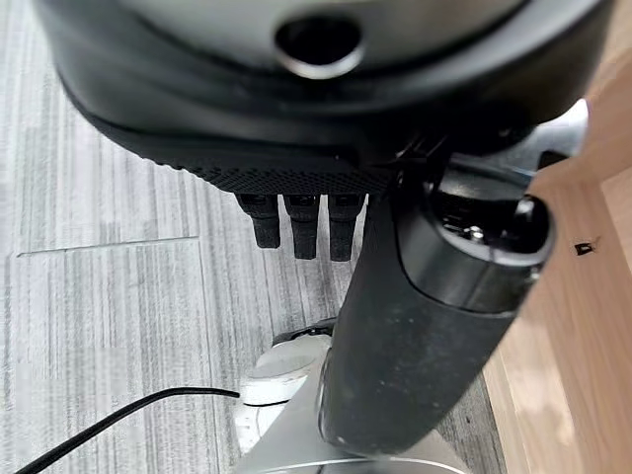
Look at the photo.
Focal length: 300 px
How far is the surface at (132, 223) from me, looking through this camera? 60.1 cm or so.
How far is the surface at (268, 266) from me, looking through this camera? 61.5 cm or so.
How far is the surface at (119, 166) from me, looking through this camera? 62.2 cm or so.
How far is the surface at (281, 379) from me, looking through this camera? 26.7 cm or so.
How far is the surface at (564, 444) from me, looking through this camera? 48.6 cm or so.
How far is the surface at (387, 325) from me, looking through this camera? 7.6 cm or so.
